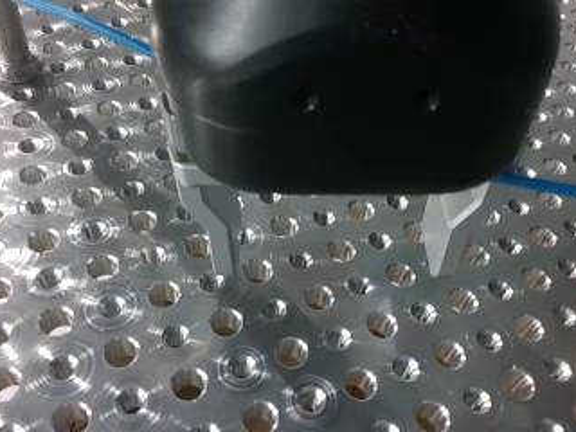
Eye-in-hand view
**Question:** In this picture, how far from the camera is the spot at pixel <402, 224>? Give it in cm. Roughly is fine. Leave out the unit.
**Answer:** 18

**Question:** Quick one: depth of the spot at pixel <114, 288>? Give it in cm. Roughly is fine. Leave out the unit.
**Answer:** 16

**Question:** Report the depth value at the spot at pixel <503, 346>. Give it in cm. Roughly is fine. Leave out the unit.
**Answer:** 16

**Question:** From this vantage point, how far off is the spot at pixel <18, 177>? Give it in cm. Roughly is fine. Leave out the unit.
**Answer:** 18

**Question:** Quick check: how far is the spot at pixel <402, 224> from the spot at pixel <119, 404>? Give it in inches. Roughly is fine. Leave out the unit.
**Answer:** 4

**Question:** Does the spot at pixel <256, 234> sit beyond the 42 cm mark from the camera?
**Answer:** no

